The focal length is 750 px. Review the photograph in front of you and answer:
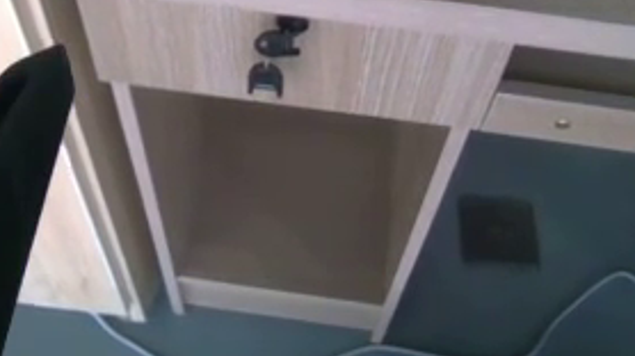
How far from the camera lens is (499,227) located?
3.836ft

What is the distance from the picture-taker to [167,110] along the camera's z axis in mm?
756

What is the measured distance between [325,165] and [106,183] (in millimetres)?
389

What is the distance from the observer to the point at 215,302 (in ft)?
3.45

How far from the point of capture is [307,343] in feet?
3.56

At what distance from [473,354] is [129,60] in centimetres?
72.1

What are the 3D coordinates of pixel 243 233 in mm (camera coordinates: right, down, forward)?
(-99, 73, 1011)

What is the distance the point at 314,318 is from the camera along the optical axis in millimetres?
1053

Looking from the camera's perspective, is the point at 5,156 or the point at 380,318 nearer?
the point at 5,156

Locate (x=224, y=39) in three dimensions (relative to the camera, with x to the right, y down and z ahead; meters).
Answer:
(-0.063, -0.094, 0.504)

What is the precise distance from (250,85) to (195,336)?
2.124 feet

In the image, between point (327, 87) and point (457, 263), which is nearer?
point (327, 87)

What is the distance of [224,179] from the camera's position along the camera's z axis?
1043 millimetres

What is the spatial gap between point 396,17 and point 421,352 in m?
0.72

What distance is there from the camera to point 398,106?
22.02 inches

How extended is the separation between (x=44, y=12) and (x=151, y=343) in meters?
0.68

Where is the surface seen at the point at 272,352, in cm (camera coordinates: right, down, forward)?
(-6.3, 24.3, 108.0)

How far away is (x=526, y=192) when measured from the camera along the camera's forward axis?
1.20 metres

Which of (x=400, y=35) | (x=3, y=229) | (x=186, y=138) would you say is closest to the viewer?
(x=3, y=229)

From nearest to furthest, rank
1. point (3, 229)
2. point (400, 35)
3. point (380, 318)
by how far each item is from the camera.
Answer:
point (3, 229) < point (400, 35) < point (380, 318)

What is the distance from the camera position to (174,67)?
0.55 meters

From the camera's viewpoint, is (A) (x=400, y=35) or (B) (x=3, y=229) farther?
(A) (x=400, y=35)

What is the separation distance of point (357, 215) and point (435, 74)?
52.3 centimetres
